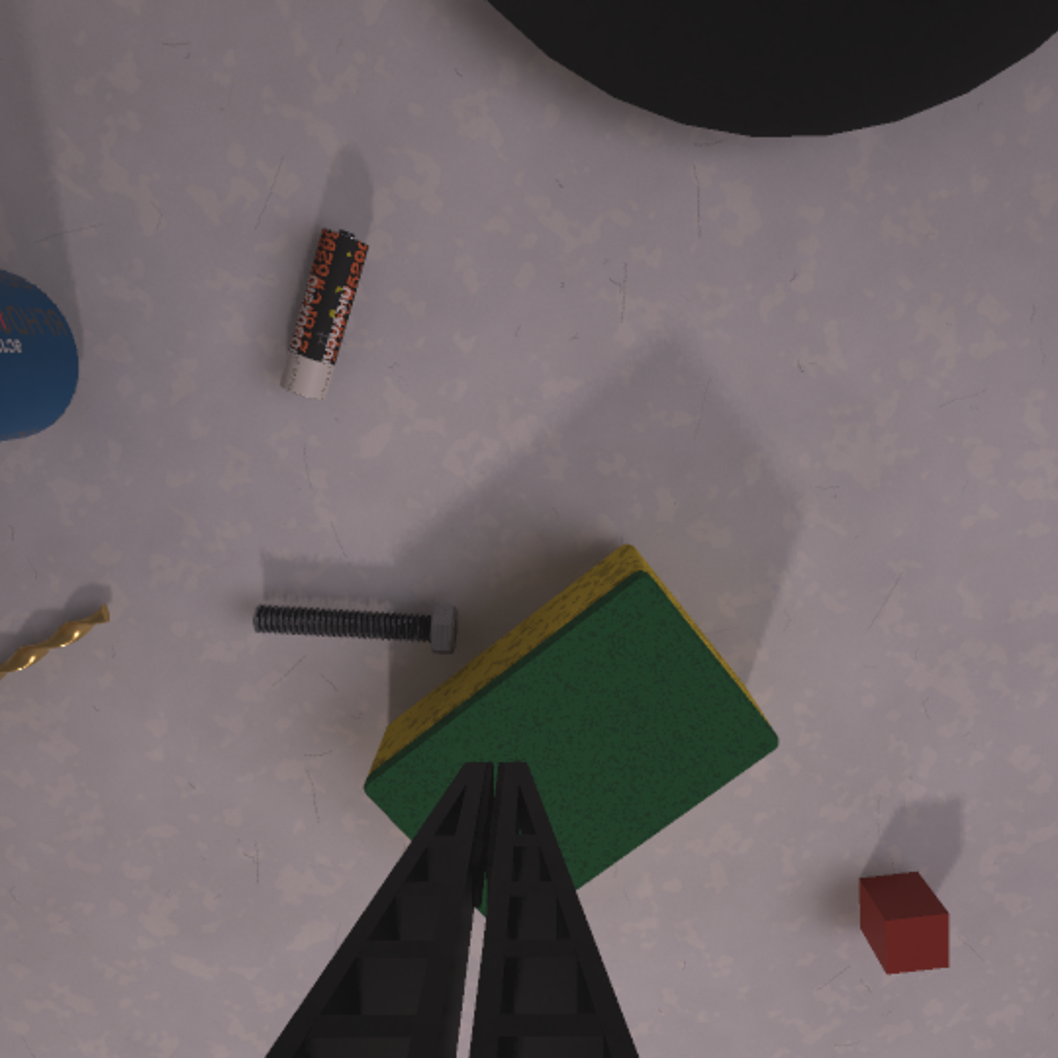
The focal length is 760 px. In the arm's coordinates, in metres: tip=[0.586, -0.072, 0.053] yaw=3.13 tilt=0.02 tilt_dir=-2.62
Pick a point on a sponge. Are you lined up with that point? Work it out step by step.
Sponge: at (584, 718)
Going straight down, the gripper lands at: (513, 585)
Offset right in the picture: about 0.022 m
Offset up in the picture: about -0.031 m
Picture right, in the arm's axes = (cos(yaw), sin(yaw)) = (cos(3.13), sin(3.13)) = (-1.000, 0.012)
Picture up, in the arm's axes = (-sin(yaw), cos(yaw)) = (-0.012, -1.000)
Move = offset right * picture right + offset up * picture up = 0.022 * (-1.000, 0.012) + (-0.031) * (-0.012, -1.000) = (-0.022, 0.031) m
New position = tip + move = (0.586, -0.072) + (-0.022, 0.031) = (0.564, -0.041) m
Length of the move = sqrt((-0.022)^2 + 0.031^2) = 0.038 m
Lined up (within 0.02 m)? 0.038 >= 0.02, so no
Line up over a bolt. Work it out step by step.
Bolt: at (363, 624)
Going straight down, the gripper lands at: (513, 585)
Offset right in the picture: about -0.050 m
Offset up in the picture: about -0.010 m
Picture right, in the arm's axes = (cos(yaw), sin(yaw)) = (cos(3.13), sin(3.13)) = (-1.000, 0.012)
Picture up, in the arm's axes = (-sin(yaw), cos(yaw)) = (-0.012, -1.000)
Move = offset right * picture right + offset up * picture up = -0.050 * (-1.000, 0.012) + (-0.010) * (-0.012, -1.000) = (0.050, 0.009) m
New position = tip + move = (0.586, -0.072) + (0.050, 0.009) = (0.636, -0.063) m
Length of the move = sqrt(0.050^2 + 0.009^2) = 0.051 m
Lined up already (within 0.02 m)? 0.051 >= 0.02, so no
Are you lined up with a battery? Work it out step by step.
Battery: at (324, 314)
Going straight down, the gripper lands at: (513, 585)
Offset right in the picture: about -0.056 m
Offset up in the picture: about 0.090 m
Picture right, in the arm's axes = (cos(yaw), sin(yaw)) = (cos(3.13), sin(3.13)) = (-1.000, 0.012)
Picture up, in the arm's axes = (-sin(yaw), cos(yaw)) = (-0.012, -1.000)
Move = offset right * picture right + offset up * picture up = -0.056 * (-1.000, 0.012) + 0.090 * (-0.012, -1.000) = (0.055, -0.091) m
New position = tip + move = (0.586, -0.072) + (0.055, -0.091) = (0.641, -0.163) m
Length of the move = sqrt(0.055^2 + (-0.091)^2) = 0.106 m
Lined up (within 0.02 m)? 0.106 >= 0.02, so no
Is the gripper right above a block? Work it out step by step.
Block: at (904, 923)
Going straight down, the gripper lands at: (513, 585)
Offset right in the picture: about 0.139 m
Offset up in the picture: about -0.120 m
Picture right, in the arm's axes = (cos(yaw), sin(yaw)) = (cos(3.13), sin(3.13)) = (-1.000, 0.012)
Picture up, in the arm's axes = (-sin(yaw), cos(yaw)) = (-0.012, -1.000)
Move = offset right * picture right + offset up * picture up = 0.139 * (-1.000, 0.012) + (-0.120) * (-0.012, -1.000) = (-0.138, 0.122) m
New position = tip + move = (0.586, -0.072) + (-0.138, 0.122) = (0.448, 0.050) m
Length of the move = sqrt((-0.138)^2 + 0.122^2) = 0.184 m
Lined up (within 0.02 m)? 0.184 >= 0.02, so no
